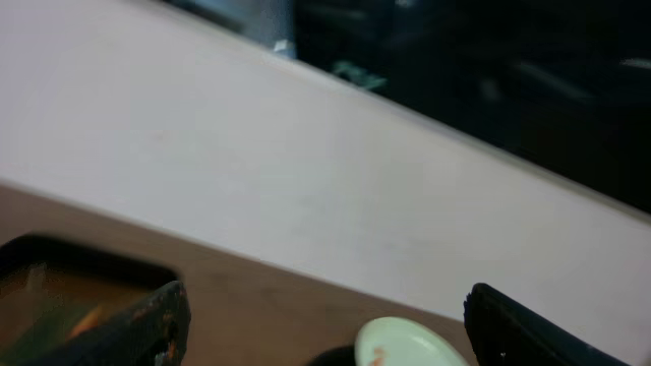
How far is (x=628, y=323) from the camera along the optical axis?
0.808 m

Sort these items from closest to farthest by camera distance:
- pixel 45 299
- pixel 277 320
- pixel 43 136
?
pixel 45 299
pixel 277 320
pixel 43 136

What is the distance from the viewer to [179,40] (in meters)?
0.530

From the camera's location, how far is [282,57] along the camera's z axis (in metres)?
0.563

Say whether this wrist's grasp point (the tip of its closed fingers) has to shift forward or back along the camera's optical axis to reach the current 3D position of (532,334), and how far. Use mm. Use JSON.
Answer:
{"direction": "back", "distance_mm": 29}

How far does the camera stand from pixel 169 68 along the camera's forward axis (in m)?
0.538

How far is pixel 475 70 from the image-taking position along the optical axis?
626 millimetres

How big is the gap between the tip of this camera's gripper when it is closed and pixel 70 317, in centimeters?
36.4

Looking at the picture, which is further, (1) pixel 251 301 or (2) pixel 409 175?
(2) pixel 409 175

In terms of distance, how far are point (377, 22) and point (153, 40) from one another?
37.8 cm

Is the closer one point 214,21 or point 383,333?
point 383,333

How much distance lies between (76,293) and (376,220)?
0.476 metres

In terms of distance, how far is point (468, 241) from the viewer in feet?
2.265

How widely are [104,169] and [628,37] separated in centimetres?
101.4

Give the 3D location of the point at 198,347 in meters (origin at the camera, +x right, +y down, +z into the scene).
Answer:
(-0.151, 0.191, 0.382)

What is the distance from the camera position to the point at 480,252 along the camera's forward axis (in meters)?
0.701

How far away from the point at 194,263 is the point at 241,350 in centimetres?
19.1

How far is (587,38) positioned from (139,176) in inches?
34.58

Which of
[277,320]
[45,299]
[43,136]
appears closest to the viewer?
[45,299]

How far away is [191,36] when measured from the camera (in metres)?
0.531

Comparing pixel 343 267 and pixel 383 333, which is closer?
pixel 383 333

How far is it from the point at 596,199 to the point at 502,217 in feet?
0.724

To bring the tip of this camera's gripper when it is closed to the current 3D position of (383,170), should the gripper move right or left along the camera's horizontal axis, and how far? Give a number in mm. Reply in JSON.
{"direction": "right", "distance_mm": 106}

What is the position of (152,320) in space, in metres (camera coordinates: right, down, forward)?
(-0.042, 0.032, 0.078)

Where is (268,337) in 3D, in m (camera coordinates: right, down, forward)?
(-0.082, 0.208, 0.445)

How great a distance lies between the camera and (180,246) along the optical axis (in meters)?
0.572

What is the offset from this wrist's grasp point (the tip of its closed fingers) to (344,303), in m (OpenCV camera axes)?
(0.031, 0.188, 0.516)
